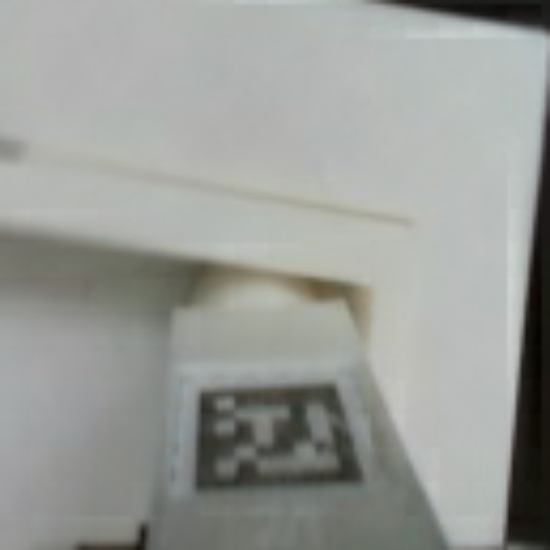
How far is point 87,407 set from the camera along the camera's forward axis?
148mm

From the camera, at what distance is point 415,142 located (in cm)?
11.6

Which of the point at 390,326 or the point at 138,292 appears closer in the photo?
the point at 390,326

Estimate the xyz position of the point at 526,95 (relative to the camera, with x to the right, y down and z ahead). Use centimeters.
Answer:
(4.2, -1.7, 11.6)

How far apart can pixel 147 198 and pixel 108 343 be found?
0.120 feet

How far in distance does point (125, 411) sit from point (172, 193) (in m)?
0.043

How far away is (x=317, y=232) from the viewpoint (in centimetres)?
11.7

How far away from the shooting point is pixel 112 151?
0.115 m

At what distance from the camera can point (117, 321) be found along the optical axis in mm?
145

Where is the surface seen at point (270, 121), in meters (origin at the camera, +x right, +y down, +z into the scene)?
(-0.001, -0.015, 0.115)

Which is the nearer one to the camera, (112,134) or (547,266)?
(112,134)

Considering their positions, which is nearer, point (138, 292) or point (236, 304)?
point (236, 304)

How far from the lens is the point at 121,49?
4.43 inches

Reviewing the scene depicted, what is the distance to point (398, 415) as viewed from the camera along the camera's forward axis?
0.401 ft

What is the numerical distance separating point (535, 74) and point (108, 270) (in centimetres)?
8.6

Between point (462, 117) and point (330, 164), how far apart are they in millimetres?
23

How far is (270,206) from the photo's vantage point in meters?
0.117

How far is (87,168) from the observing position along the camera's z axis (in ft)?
0.378

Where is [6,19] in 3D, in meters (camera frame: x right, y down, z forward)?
(-0.046, -0.024, 0.112)

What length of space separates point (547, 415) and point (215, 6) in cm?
9.2
